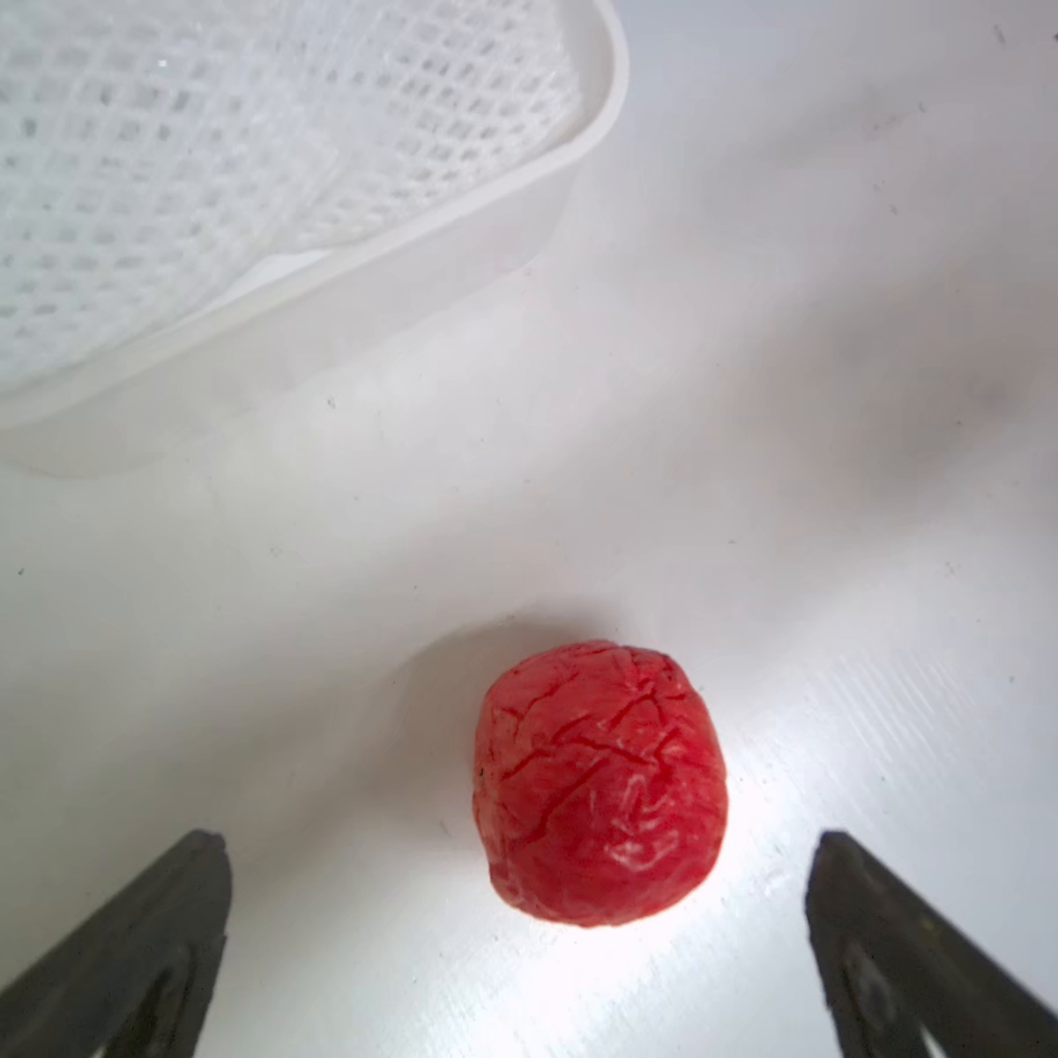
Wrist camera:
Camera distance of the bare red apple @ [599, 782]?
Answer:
Estimated at 14.2 centimeters.
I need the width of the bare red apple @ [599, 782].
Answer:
roughly 6.7 centimeters
